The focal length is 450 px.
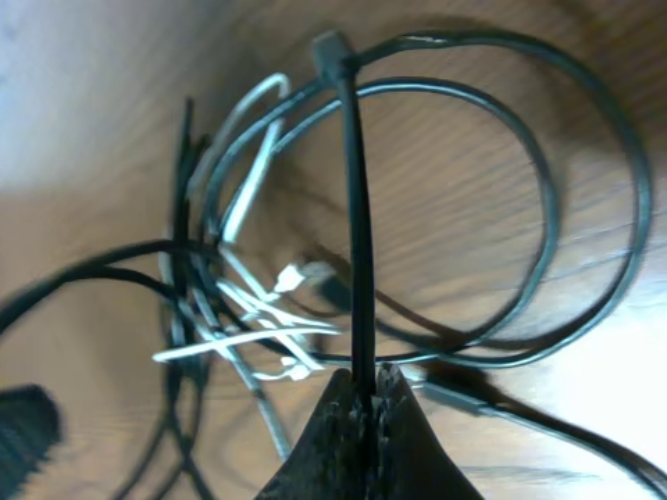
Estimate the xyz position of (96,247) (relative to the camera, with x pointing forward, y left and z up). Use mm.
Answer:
(431, 221, 2)

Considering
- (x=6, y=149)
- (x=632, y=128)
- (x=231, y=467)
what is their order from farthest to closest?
(x=6, y=149) → (x=231, y=467) → (x=632, y=128)

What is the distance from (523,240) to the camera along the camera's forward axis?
0.164 meters

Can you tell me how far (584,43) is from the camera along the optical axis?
5.44 inches

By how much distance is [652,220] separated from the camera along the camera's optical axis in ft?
0.444

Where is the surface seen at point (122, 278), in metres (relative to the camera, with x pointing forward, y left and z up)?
(0.408, 0.186, -0.025)

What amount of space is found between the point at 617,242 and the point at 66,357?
610 mm

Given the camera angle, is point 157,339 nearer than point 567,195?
No

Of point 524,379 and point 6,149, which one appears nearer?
point 524,379

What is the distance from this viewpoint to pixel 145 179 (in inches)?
13.55

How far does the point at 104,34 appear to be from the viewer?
13.42 inches

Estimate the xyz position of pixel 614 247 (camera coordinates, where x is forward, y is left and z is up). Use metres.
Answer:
(0.144, -0.093, 0.001)

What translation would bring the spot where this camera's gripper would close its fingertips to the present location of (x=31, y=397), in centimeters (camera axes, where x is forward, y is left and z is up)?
(2.9, 8.5, -0.5)

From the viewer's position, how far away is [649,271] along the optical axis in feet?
0.455

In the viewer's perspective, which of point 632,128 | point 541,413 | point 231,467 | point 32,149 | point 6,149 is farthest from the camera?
point 6,149

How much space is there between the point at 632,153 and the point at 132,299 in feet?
1.268

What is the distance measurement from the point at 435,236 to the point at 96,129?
0.324 meters

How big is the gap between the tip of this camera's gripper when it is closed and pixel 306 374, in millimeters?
174

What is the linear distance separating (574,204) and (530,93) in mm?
41

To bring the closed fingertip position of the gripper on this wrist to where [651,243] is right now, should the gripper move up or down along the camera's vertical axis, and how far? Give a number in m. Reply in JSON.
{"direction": "up", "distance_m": 0.036}

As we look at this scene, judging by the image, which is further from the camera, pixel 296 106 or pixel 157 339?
pixel 157 339

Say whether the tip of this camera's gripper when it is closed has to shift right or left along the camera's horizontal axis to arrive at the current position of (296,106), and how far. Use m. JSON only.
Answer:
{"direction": "left", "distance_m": 0.022}

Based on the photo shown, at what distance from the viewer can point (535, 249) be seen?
162 millimetres

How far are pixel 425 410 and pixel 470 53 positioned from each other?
0.511 feet

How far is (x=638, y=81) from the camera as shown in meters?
0.131

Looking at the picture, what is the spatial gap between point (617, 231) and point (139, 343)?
389mm

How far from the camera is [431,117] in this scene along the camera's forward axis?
179 millimetres
